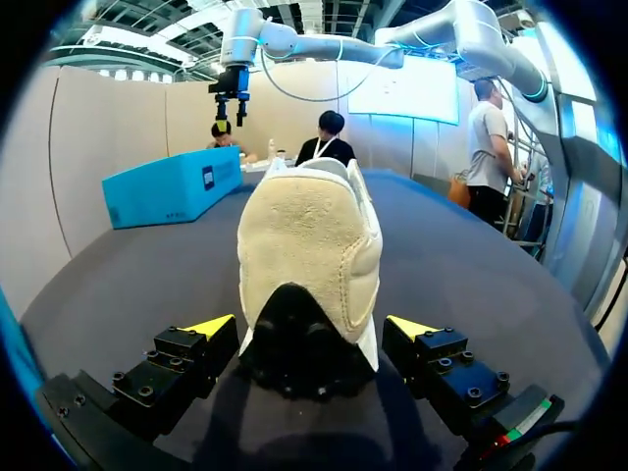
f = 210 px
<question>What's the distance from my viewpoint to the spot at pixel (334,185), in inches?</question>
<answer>2.9 inches from the camera.</answer>
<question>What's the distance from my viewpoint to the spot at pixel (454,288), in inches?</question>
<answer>7.1 inches from the camera.</answer>
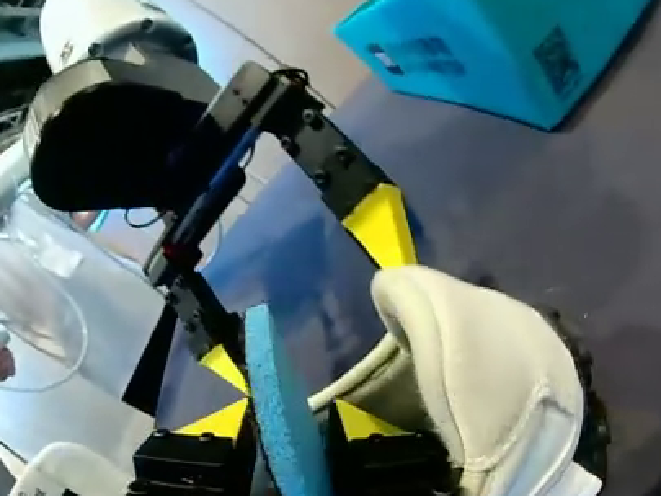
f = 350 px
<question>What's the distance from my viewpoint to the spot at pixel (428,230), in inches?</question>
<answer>10.6 inches from the camera.</answer>
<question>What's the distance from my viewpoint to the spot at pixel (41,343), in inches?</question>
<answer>22.1 inches from the camera.</answer>
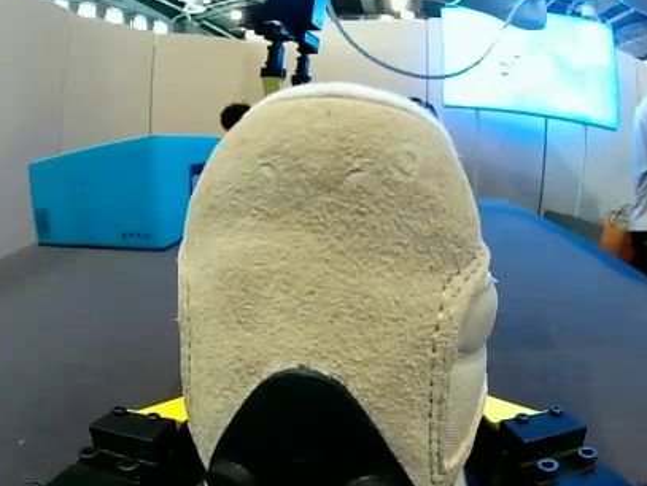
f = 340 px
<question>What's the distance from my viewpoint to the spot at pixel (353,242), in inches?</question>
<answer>2.5 inches from the camera.</answer>
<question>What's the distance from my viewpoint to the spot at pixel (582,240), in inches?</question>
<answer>18.4 inches from the camera.</answer>
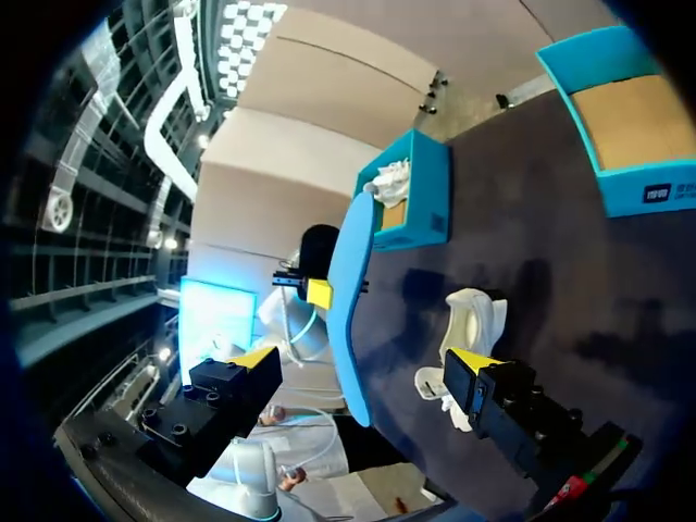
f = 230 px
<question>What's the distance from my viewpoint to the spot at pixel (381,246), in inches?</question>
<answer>29.6 inches from the camera.</answer>
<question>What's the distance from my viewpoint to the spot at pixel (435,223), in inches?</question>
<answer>21.5 inches from the camera.</answer>
